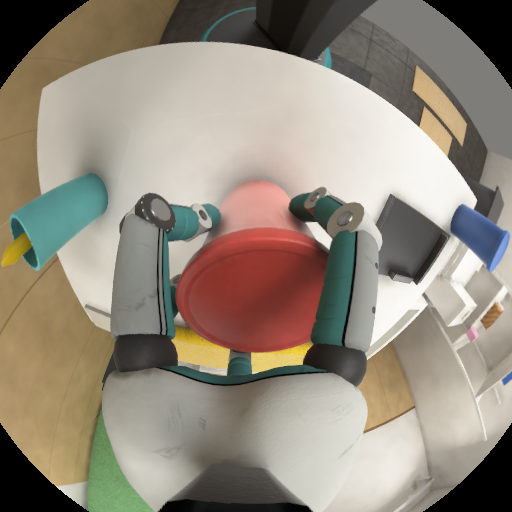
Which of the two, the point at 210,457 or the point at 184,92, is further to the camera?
the point at 184,92

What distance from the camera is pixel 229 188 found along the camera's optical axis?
0.19 metres

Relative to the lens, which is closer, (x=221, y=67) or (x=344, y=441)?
(x=344, y=441)

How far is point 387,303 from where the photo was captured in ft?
1.04

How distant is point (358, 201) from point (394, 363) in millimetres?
2536

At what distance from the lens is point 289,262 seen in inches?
3.00

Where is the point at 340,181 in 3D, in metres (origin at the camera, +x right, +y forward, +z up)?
(0.097, 0.184, 0.086)

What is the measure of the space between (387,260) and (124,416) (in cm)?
31.7

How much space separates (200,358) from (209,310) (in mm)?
352

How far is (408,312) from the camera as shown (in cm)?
88.7

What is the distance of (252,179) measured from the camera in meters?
0.19

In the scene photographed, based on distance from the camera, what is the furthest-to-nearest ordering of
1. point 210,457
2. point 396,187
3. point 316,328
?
point 396,187 → point 316,328 → point 210,457

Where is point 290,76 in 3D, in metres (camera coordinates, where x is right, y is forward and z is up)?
(0.034, 0.119, 0.178)

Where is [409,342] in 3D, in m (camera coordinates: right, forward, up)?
(1.910, 1.545, -1.076)

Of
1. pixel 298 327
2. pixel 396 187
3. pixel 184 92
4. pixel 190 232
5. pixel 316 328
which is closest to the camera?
pixel 316 328

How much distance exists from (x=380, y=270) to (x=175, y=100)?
0.36 m

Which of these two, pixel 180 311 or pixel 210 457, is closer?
pixel 210 457

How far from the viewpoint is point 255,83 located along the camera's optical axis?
124mm

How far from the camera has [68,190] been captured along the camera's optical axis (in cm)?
11.9

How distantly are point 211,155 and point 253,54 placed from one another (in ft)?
0.41

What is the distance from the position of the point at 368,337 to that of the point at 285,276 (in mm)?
46

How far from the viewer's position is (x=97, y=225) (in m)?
0.21

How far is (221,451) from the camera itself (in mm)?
20
